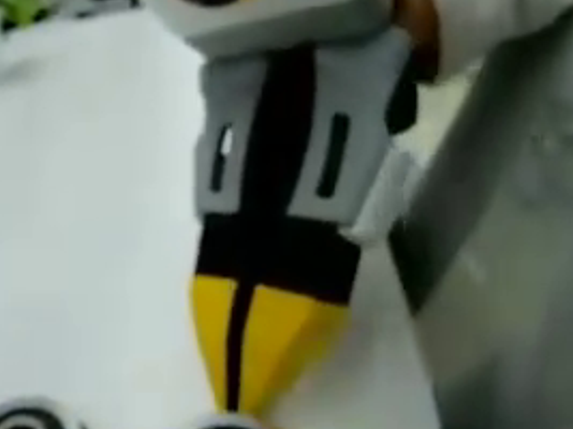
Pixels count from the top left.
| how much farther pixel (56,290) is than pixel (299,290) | 2.9 in |
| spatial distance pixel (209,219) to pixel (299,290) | 1.7 in |
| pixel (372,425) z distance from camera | 6.0 in |
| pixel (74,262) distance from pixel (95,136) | 8.0 in |
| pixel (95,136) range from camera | 15.5 in |
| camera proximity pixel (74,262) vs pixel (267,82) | pixel (267,82) |
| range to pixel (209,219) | 6.1 in |
